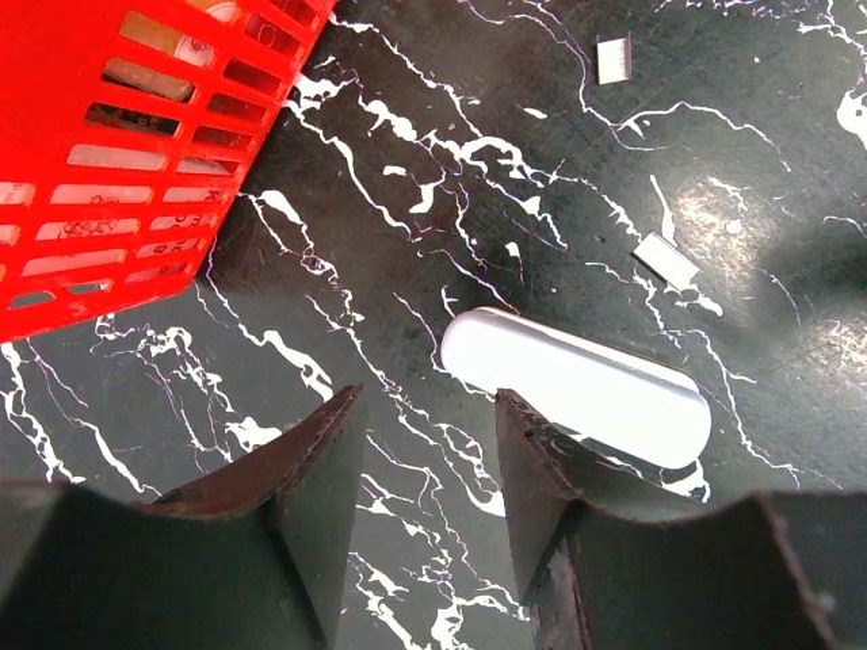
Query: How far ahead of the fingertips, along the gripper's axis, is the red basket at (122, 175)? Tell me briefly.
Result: Around 3.3 inches forward.
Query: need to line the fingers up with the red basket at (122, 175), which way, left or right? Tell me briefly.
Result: That's left.
